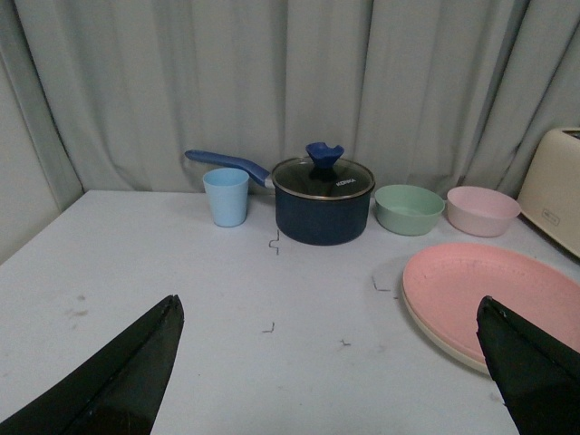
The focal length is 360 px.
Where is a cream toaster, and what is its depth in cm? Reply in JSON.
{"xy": [548, 198], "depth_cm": 60.1}
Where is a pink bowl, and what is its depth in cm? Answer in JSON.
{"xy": [484, 206], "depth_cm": 67.2}
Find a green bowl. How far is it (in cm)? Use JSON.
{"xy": [401, 201], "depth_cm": 68.1}
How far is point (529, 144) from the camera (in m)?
0.641
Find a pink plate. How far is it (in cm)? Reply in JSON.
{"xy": [448, 278], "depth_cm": 50.1}
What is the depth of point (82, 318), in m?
0.442
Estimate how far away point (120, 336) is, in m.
0.080
